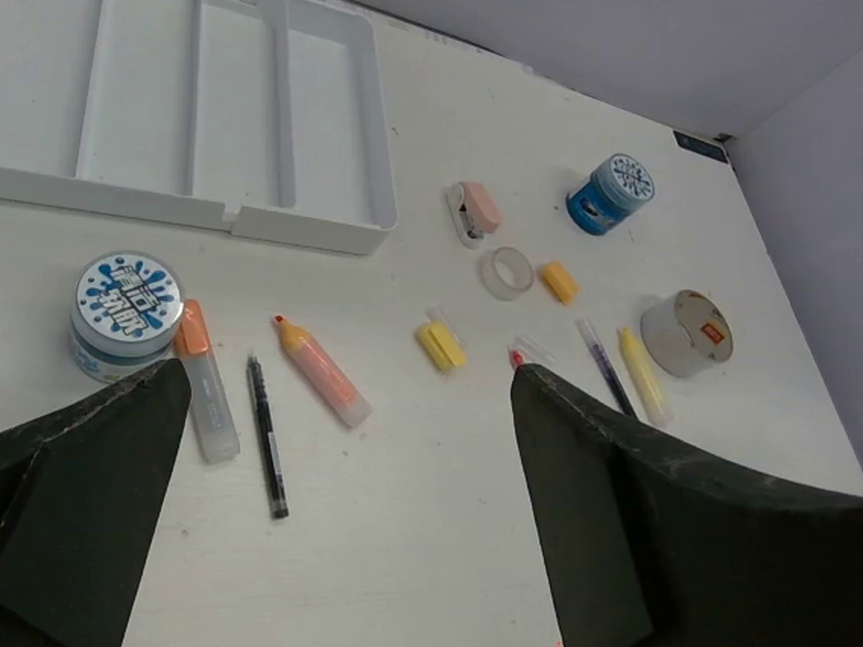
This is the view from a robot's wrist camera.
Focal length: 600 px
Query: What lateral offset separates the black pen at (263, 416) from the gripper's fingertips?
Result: 6.9 cm left
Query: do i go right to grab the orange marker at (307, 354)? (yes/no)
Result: no
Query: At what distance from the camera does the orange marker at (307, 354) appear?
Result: around 45.0 cm
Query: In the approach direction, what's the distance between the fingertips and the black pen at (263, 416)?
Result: around 12.4 cm
